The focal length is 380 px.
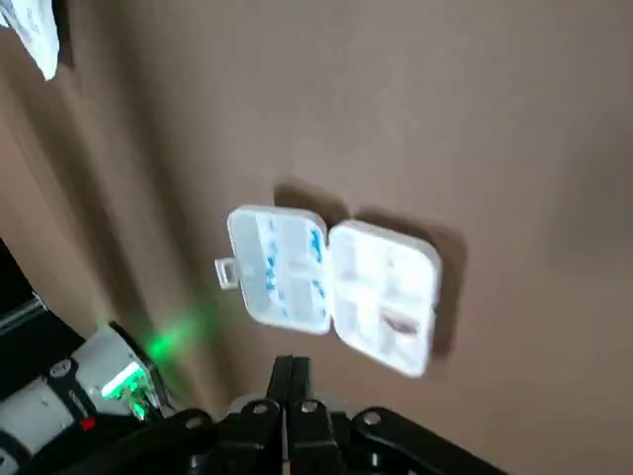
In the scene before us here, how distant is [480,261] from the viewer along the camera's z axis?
0.222 metres

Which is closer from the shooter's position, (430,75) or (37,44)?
(430,75)

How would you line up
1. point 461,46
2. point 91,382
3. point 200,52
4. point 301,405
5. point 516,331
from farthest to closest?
point 91,382, point 200,52, point 516,331, point 461,46, point 301,405

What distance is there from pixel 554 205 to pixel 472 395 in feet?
0.530

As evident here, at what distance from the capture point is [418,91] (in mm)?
195

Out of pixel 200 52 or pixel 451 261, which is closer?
pixel 451 261

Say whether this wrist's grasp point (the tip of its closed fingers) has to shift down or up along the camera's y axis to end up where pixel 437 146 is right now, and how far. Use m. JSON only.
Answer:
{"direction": "up", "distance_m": 0.104}

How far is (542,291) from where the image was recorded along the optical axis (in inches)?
8.19

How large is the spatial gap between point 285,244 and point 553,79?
0.191 m

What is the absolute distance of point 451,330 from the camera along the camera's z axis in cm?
25.9

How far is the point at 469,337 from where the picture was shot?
0.832ft

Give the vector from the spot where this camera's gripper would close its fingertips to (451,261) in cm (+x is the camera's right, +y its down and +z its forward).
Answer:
(9.0, -4.1, 7.7)

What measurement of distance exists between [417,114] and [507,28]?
55 mm

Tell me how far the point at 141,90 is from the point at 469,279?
310 mm

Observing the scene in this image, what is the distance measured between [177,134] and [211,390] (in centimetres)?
45.6

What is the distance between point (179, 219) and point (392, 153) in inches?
10.62

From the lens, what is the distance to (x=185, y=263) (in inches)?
17.84

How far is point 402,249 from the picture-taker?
23.1 centimetres

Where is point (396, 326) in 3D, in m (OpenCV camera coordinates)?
(0.055, 0.061, 0.268)

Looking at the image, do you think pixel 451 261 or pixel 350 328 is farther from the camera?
pixel 350 328

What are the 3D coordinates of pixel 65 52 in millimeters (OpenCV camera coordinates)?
(-252, -186, 380)

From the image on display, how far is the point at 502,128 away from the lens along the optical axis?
18.0 centimetres

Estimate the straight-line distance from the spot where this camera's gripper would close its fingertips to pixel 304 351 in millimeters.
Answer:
243

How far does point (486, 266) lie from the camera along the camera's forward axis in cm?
22.1

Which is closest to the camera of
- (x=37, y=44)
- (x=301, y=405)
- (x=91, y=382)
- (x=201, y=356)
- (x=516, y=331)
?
(x=301, y=405)

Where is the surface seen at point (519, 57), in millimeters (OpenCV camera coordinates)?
(86, -78, 162)

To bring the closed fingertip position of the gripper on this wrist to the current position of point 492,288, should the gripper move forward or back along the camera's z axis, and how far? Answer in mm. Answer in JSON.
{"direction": "forward", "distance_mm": 70}
